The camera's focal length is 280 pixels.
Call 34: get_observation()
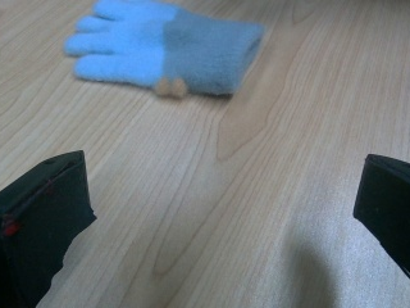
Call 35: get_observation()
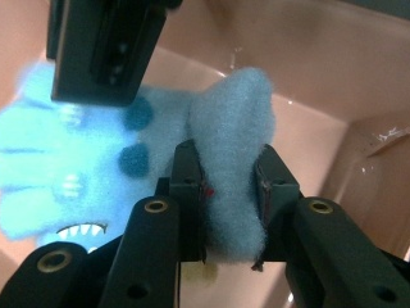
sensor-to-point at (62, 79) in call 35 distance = 8cm
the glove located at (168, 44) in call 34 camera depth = 17cm
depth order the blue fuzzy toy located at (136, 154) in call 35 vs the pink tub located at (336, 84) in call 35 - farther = the pink tub
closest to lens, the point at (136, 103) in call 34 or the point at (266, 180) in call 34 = the point at (266, 180) in call 34
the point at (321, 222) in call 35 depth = 6cm
